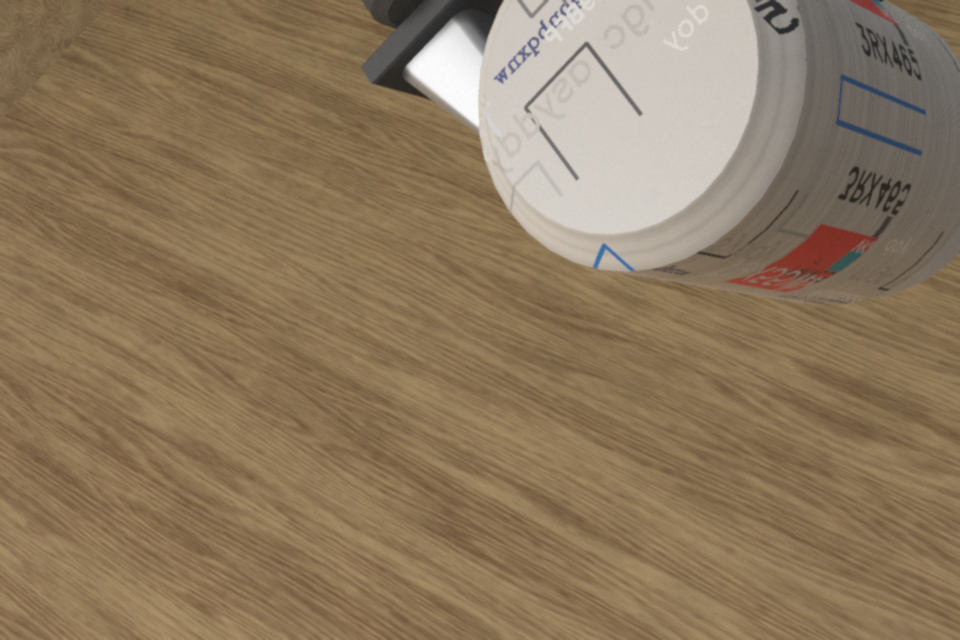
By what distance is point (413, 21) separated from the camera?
1.319ft

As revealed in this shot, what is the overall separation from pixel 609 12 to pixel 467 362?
47.91 inches

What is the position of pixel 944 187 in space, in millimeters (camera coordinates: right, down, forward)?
(93, -26, 365)

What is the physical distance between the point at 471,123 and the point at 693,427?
1.035 metres

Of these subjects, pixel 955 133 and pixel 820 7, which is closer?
pixel 820 7

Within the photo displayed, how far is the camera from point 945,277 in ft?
4.618

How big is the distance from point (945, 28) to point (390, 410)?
0.572 m

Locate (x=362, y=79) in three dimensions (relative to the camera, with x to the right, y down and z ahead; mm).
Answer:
(-115, -236, 1795)

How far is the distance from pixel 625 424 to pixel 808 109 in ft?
3.732

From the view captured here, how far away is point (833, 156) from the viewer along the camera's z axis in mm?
321

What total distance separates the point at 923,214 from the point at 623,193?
3.06 inches

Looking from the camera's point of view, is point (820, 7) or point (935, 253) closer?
point (820, 7)

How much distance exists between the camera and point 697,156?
30.9 cm

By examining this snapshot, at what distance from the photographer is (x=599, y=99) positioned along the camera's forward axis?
1.053ft

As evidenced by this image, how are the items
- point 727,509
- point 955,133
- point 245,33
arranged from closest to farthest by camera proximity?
point 955,133
point 727,509
point 245,33

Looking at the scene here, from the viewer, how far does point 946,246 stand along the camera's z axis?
0.390 metres

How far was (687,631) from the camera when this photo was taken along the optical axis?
131.2cm

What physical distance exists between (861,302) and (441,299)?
1.210ft

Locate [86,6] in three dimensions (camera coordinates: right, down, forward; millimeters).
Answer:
(-432, -344, 2007)

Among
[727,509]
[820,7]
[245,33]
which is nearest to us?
[820,7]

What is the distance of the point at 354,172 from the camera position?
172.1 centimetres

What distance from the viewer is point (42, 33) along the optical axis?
6.486 ft

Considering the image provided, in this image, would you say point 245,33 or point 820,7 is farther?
point 245,33
